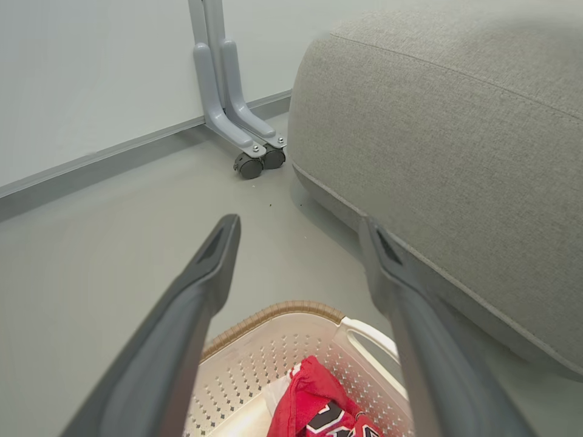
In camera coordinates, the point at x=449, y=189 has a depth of 0.31 m.
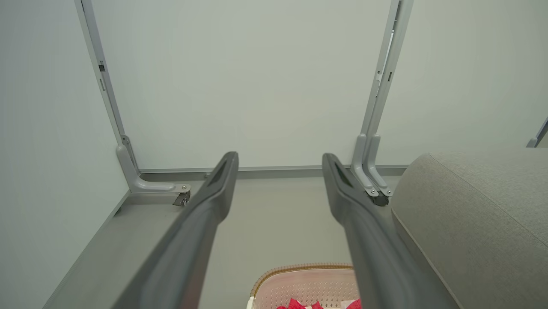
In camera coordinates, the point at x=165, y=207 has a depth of 0.79 m.
